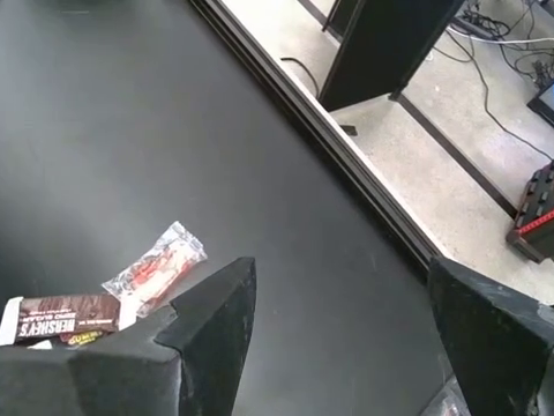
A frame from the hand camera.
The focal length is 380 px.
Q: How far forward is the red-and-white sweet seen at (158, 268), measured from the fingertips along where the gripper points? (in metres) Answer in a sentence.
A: Ignoring sideways offset, the red-and-white sweet seen at (158, 268) is ahead of the fingertips along the gripper's axis by 0.150 metres.
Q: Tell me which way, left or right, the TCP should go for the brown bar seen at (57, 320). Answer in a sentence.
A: Relative to the gripper, the brown bar seen at (57, 320) is on the left.
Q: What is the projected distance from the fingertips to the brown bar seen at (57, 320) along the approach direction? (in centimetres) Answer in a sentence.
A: Looking down the gripper's axis, the fingertips are behind the brown bar seen at (57, 320) by 10.4 centimetres.
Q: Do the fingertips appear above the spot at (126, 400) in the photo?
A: Yes.
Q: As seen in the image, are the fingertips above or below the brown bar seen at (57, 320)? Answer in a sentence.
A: The fingertips appear above the brown bar seen at (57, 320) in the image.
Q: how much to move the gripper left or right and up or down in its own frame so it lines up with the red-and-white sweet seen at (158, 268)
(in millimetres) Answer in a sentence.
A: To center the red-and-white sweet seen at (158, 268) on the tool axis, the gripper moves 122 millimetres left and 84 millimetres down.
